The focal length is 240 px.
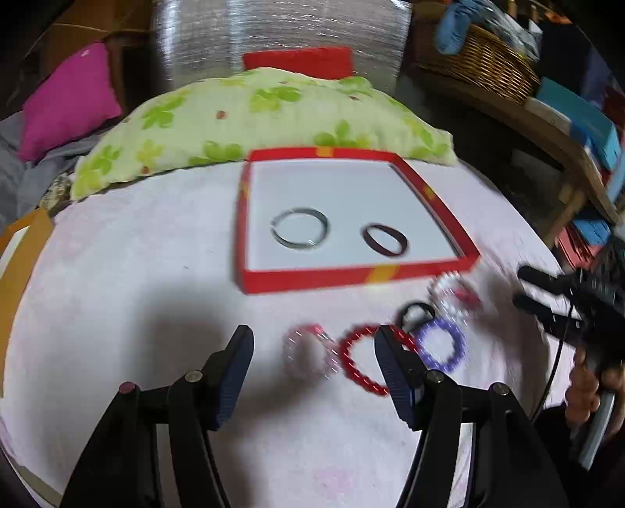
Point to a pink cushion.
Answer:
(66,97)

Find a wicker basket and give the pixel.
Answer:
(488, 67)

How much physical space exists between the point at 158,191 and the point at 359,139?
1.240ft

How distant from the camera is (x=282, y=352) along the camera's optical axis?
183mm

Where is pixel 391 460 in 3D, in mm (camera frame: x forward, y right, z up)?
(131, 60, -146)

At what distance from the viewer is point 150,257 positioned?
0.23 m

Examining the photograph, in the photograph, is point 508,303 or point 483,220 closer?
point 508,303

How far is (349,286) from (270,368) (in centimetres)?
10.6

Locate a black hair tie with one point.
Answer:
(418,312)

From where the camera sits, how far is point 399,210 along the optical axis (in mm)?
313

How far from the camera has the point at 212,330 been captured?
18.9cm

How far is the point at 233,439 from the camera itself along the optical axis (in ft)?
0.45

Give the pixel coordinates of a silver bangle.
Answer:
[300, 234]

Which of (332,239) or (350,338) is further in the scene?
(332,239)

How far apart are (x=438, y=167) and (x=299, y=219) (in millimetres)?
410

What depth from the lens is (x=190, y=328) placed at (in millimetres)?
187

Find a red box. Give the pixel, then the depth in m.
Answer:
(351, 274), 0.210 m

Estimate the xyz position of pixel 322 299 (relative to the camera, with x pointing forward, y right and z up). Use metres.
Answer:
(0.217, 0.009, -0.029)

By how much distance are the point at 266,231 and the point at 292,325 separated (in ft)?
0.38

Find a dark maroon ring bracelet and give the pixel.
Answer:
[384, 240]

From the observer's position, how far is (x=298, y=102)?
366 millimetres

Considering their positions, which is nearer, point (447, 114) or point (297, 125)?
point (297, 125)

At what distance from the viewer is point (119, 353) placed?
15.7 cm
